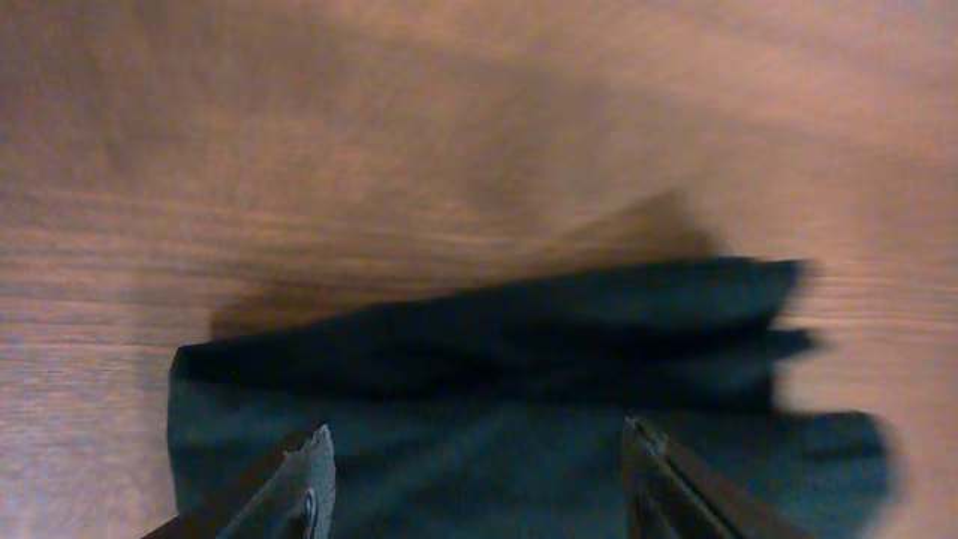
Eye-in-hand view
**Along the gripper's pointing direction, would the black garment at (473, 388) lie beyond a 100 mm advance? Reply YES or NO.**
NO.

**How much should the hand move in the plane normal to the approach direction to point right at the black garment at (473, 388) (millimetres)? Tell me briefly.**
Move the gripper 2 mm left and 43 mm down.

